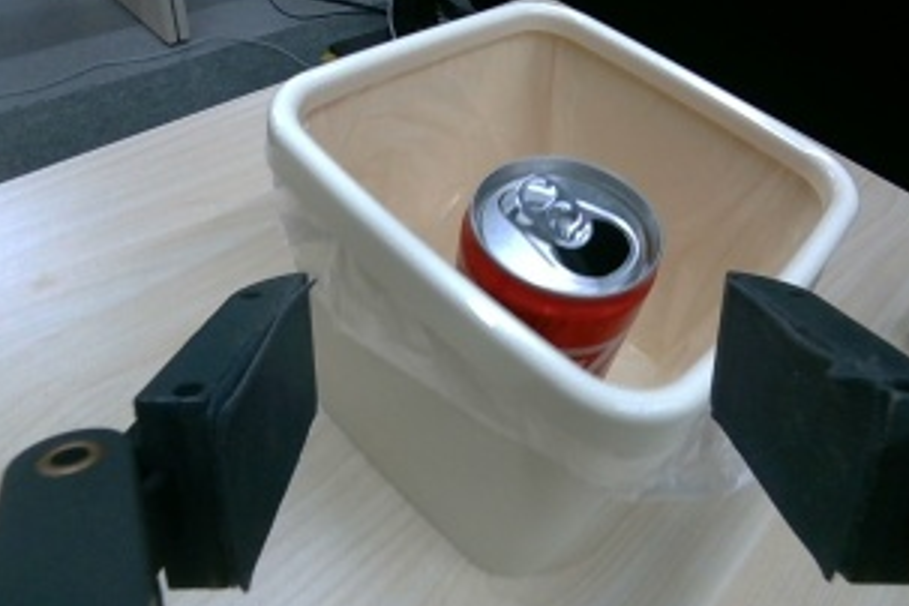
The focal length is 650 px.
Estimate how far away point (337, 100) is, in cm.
22.2
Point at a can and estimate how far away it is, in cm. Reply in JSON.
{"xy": [559, 235], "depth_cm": 17.9}
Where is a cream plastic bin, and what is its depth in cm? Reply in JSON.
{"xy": [517, 445], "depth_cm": 18.4}
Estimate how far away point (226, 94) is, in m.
1.486
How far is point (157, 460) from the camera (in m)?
0.067
